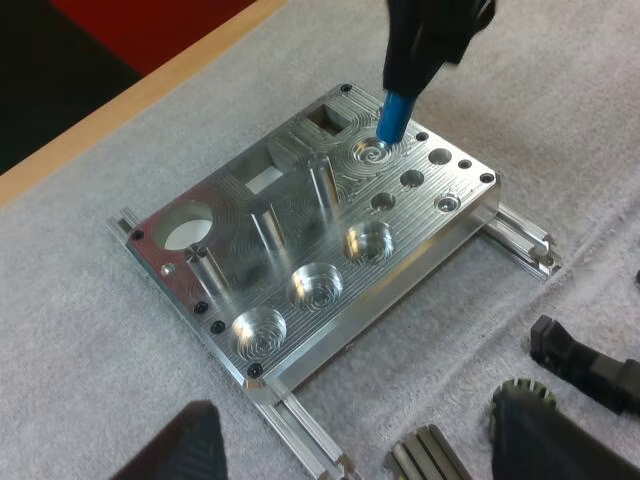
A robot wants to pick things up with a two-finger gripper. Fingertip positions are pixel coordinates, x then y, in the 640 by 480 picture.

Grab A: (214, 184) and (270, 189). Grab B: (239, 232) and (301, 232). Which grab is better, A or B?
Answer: B

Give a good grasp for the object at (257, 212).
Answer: [[245, 242], [294, 223]]

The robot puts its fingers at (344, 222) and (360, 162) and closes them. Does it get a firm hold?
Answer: No

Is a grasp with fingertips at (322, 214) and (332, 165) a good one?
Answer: Yes

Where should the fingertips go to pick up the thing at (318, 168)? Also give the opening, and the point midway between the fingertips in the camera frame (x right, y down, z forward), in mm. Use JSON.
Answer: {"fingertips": [[300, 196], [349, 184]], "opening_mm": 37, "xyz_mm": [-5, -45, 449]}

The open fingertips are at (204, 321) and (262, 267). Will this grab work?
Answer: No

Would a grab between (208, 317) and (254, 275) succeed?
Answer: No

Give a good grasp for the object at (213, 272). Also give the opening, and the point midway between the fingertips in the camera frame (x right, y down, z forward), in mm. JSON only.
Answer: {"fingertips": [[186, 291], [234, 263]], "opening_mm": 38, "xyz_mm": [-84, 18, 420]}

